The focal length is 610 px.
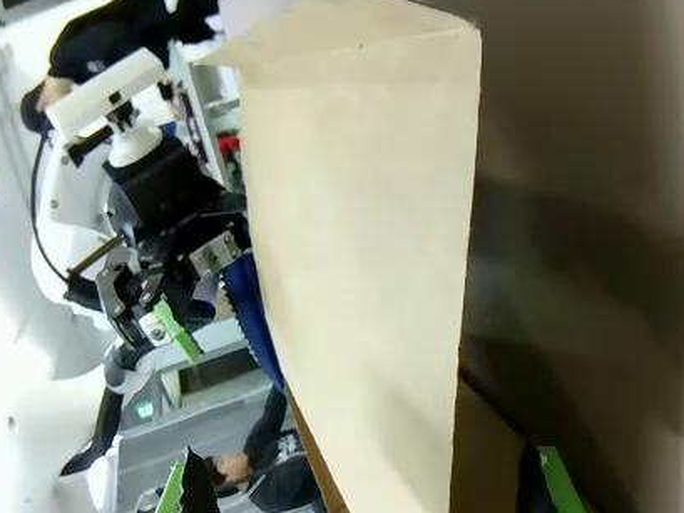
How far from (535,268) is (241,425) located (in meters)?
5.263

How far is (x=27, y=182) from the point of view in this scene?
5.056m

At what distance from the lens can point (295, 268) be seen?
235 millimetres

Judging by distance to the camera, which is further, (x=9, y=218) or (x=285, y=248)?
(x=9, y=218)

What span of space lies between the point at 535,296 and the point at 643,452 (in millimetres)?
70

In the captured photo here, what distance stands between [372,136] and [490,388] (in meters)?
0.195

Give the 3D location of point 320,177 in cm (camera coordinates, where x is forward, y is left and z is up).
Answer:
(18.3, 0.7, 2.4)

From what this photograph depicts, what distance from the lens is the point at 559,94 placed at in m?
0.164

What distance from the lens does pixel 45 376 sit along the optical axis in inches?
159.60

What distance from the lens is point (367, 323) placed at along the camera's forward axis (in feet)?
0.539

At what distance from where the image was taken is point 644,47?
0.404ft

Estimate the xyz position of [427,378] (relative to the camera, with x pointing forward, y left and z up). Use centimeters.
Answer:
(12.8, -1.8, -2.6)

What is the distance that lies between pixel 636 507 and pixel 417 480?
0.329ft

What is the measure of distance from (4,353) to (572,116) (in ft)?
13.243

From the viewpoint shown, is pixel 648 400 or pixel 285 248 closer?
pixel 648 400

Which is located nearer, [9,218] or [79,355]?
[9,218]

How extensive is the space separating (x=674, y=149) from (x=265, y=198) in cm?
17.7

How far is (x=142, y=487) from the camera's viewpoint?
4.386m

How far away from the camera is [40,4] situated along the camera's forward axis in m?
4.786

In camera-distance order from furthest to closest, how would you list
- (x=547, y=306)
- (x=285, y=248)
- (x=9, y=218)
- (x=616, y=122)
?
1. (x=9, y=218)
2. (x=285, y=248)
3. (x=547, y=306)
4. (x=616, y=122)

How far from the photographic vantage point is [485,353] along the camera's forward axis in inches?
11.26

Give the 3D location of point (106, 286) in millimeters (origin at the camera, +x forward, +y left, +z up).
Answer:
(365, 148, -18)

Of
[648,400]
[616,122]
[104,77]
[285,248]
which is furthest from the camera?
[104,77]
